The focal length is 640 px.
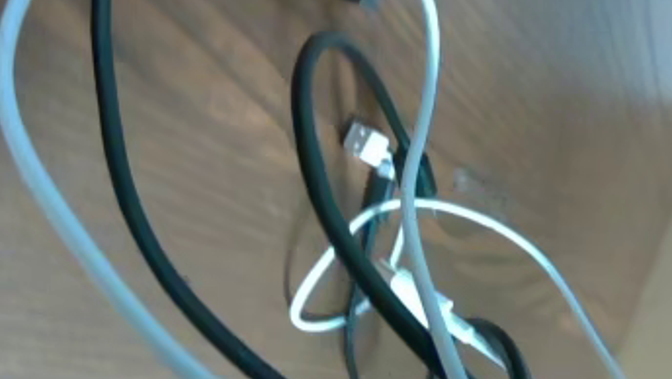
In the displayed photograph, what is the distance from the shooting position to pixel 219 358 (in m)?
0.259

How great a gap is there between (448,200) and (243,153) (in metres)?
0.156

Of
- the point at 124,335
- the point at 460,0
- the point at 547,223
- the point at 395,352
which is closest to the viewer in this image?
the point at 124,335

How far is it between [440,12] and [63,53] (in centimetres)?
18.4

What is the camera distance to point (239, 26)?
0.737 feet

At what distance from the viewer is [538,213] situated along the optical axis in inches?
18.20

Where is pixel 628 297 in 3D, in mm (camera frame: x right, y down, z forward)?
(347, 129, 732)

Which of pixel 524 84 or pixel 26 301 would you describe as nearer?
pixel 26 301

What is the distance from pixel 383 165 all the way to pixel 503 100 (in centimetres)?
11.8

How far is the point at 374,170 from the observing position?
301 millimetres

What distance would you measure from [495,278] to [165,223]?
27.7 cm

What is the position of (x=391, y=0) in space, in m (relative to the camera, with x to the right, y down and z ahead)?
(0.025, -0.082, 0.281)

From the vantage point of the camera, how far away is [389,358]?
0.360 m

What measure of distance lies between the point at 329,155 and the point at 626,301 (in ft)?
1.921

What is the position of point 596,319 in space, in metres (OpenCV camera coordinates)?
(0.277, 0.138, 0.654)

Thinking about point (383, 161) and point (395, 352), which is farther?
point (395, 352)

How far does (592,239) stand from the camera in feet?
1.875

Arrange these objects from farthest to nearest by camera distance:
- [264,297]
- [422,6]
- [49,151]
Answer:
[422,6] → [264,297] → [49,151]

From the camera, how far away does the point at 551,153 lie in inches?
17.76

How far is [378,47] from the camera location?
0.281 metres

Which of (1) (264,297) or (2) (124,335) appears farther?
(1) (264,297)

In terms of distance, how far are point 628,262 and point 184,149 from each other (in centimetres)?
60.7

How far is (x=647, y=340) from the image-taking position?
2.494ft
